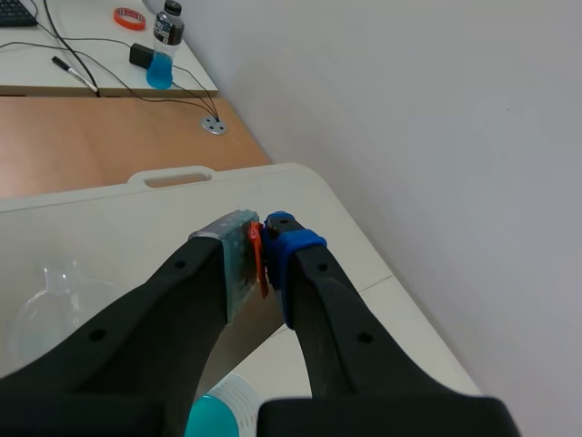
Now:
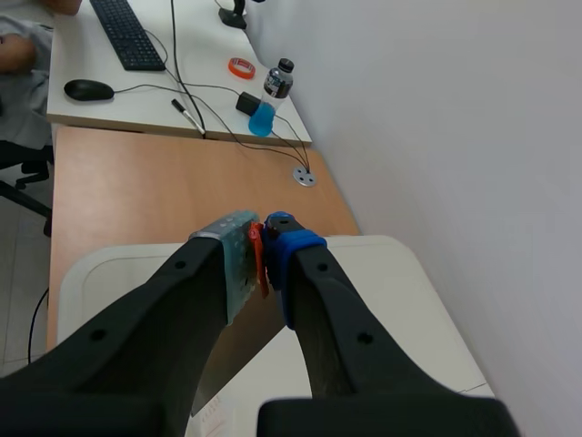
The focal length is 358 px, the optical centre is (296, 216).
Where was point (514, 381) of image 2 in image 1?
[422, 274]
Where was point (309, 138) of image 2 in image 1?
[214, 87]
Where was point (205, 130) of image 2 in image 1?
[97, 88]
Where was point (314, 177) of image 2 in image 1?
[224, 124]
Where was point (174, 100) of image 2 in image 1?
[54, 58]
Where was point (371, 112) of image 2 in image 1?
[269, 50]
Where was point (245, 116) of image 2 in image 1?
[141, 69]
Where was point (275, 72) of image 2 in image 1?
[163, 16]
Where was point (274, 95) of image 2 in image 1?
[166, 41]
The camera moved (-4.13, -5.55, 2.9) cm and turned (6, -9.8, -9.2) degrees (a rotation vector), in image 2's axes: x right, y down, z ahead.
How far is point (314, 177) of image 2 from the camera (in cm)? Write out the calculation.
Same point in image 1: (224, 124)
Lens distortion: small
With the camera's turn undone = (224, 124) rotated by (-6, 9.8, 9.2) degrees = (299, 159)
Disparity in y = 159 − 177 = -18 px
Pixels from centre = 159 − 216 = -57 px
Depth = (focal length × move down − pixels from centre × move ahead) / disparity = (358 × (-5.55) − (-57) × 2.9) / (-18) = (-1986.9 − (-165.3)) / (-18) = -1821.6 / (-18) = 101.2 cm
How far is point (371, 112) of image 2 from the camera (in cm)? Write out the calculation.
Same point in image 1: (269, 50)
Lens distortion: small
With the camera's turn undone = (269, 50) rotated by (-6, 9.8, 9.2) degrees = (353, 95)
Disparity in x = 353 − 371 = -18 px
Pixels from centre = 353 − 296 = 57 px
Depth = (focal length × move right − pixels from centre × move ahead) / disparity = (358 × (-4.13) − 57 × 2.9) / (-18) = (-1478.54 − 165.3) / (-18) = -1643.84 / (-18) = 91.3 cm
